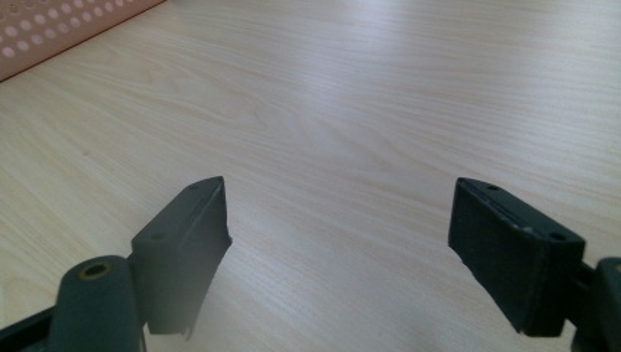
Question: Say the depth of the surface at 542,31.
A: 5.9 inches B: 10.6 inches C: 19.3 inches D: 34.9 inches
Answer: B

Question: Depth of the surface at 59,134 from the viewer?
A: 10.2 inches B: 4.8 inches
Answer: A

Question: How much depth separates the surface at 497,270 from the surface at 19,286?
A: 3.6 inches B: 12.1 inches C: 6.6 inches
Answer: A

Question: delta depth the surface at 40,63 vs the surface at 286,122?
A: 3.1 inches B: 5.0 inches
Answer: B

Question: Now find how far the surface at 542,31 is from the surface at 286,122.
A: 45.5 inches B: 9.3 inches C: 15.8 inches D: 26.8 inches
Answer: B

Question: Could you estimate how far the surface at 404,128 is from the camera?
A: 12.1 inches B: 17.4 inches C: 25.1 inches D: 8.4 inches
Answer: D

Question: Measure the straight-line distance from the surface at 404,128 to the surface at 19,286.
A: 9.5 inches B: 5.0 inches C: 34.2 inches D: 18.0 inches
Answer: A

